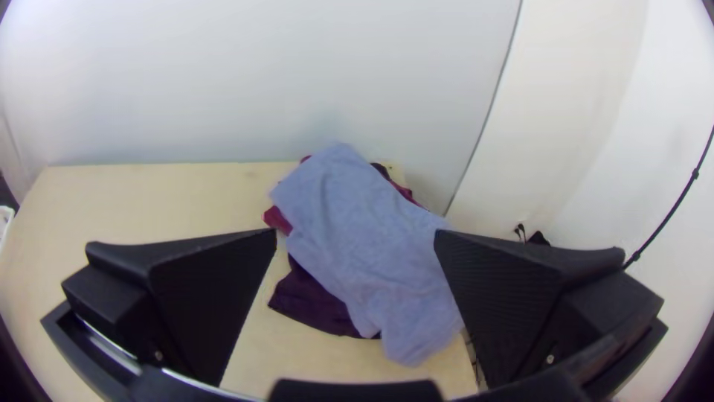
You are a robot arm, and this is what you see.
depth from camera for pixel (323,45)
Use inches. About 17.8 inches.
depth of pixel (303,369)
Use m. About 0.231 meters.
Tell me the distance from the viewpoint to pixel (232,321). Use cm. About 6.6 centimeters.
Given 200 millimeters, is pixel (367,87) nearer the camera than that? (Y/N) N.
